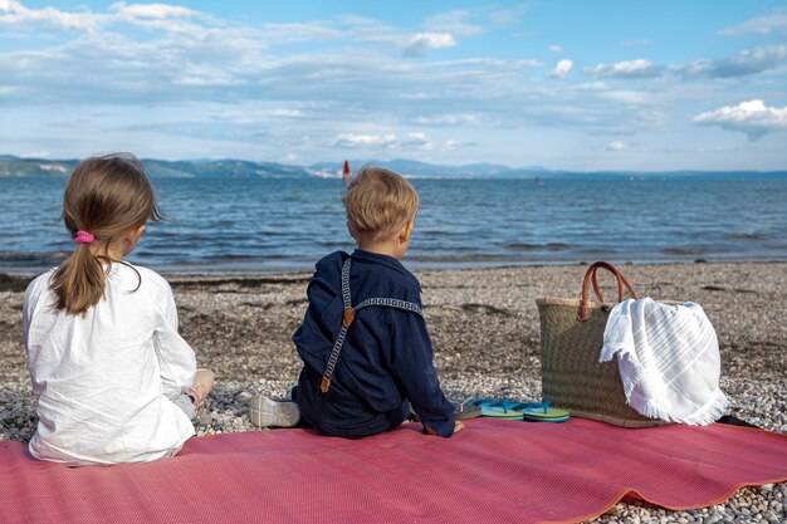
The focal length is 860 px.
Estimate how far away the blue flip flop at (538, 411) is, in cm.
502.9
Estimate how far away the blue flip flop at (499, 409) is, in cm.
517.4
